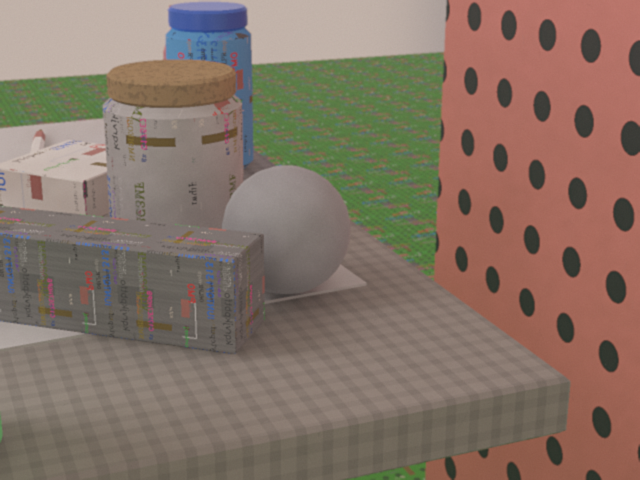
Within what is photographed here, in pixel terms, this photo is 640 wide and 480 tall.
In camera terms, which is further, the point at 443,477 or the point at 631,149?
the point at 443,477

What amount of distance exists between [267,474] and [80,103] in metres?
4.242

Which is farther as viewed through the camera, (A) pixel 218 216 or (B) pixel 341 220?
(A) pixel 218 216

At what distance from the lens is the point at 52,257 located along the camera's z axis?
0.498m

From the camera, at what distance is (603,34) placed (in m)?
0.778

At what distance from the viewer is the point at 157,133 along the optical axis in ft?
1.914

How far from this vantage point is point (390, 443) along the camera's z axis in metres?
0.443

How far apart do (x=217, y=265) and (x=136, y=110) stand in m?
0.151

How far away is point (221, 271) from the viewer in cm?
47.4

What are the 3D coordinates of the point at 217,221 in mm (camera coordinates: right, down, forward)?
(-59, -11, 611)

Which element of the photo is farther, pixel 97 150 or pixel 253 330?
pixel 97 150

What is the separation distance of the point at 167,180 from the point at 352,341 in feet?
0.515

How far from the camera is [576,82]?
2.677ft

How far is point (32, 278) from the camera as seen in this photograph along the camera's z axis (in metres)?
0.505

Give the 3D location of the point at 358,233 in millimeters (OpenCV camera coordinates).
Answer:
(24, -4, 652)

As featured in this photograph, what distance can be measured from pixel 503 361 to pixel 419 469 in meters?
1.337

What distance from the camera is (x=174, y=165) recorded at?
590mm
